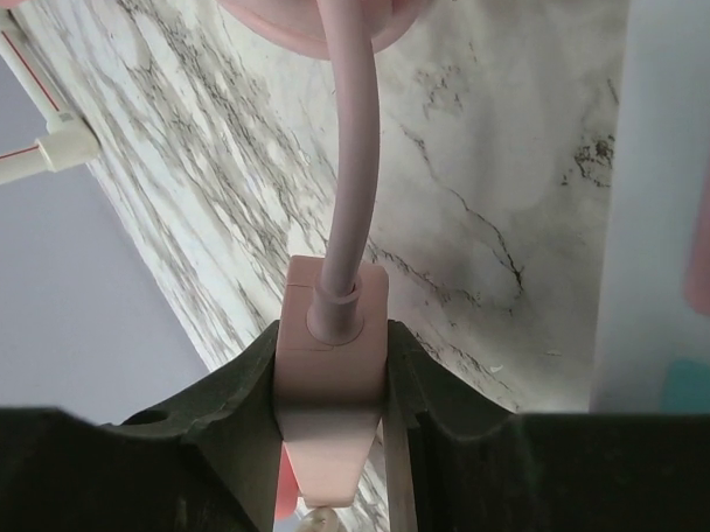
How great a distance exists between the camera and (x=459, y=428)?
63mm

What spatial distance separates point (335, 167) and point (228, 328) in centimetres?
27.9

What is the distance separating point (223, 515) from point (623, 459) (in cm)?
6.3

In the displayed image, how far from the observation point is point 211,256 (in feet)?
1.10

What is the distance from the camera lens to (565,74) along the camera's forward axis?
0.287ft

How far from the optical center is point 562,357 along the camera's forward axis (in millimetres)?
121

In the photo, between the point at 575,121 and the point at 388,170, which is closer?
the point at 575,121

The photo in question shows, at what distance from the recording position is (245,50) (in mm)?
172

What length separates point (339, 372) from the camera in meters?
0.11

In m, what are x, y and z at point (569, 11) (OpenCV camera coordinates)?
(0.039, -0.046, 0.082)

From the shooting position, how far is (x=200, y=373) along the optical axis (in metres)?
0.62

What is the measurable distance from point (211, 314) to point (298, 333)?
0.34 meters

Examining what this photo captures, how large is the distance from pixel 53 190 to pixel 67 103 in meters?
0.16

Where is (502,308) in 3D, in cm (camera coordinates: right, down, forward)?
(4.2, 1.2, 13.1)

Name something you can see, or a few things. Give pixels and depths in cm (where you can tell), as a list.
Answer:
- pink plug (331, 368): 10.8 cm
- pink cable (345, 138)

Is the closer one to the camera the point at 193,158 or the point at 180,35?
the point at 180,35

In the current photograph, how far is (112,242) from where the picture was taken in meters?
0.60

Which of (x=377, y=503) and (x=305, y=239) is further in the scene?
(x=377, y=503)
